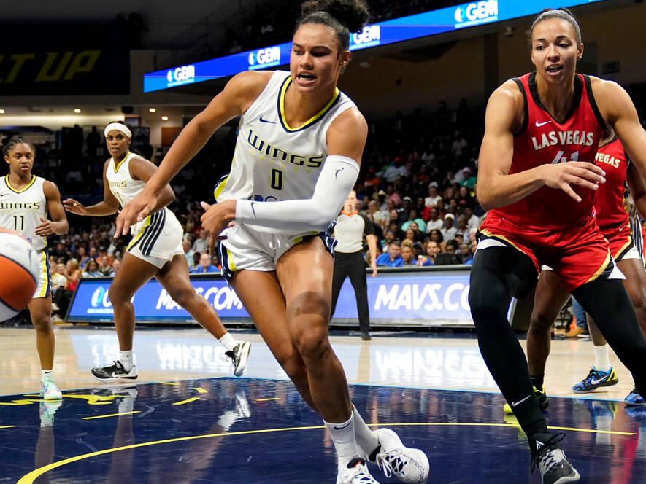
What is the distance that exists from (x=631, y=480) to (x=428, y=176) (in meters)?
18.1

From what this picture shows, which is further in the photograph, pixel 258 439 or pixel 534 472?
pixel 258 439

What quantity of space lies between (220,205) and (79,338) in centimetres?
1169

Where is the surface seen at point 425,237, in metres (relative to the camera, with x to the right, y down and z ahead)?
(1.98, -0.09, 17.41)

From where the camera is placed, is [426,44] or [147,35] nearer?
[426,44]

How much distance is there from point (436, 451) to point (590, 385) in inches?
97.3

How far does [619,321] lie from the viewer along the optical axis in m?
3.77

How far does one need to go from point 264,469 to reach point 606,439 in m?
1.82

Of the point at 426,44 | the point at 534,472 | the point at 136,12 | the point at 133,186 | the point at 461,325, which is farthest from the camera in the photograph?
the point at 136,12

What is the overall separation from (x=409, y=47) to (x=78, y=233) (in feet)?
46.2

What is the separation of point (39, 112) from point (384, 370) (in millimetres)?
30966

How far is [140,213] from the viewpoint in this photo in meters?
3.76

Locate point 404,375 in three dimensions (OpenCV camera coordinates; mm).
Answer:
(720, 1190, 8042)

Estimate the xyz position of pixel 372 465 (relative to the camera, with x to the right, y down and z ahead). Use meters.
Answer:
(0.24, 1.08, 4.39)

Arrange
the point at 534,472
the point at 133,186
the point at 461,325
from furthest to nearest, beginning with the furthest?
the point at 461,325, the point at 133,186, the point at 534,472

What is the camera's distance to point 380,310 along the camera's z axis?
1430 cm

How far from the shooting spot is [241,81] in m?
3.97

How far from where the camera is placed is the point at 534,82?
159 inches

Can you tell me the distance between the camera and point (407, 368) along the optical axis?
8.69 metres

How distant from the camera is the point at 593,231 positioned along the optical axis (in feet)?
13.3

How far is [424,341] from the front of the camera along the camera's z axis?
12.3 metres

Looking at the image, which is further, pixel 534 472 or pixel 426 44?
pixel 426 44

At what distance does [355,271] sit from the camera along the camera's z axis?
11811 mm
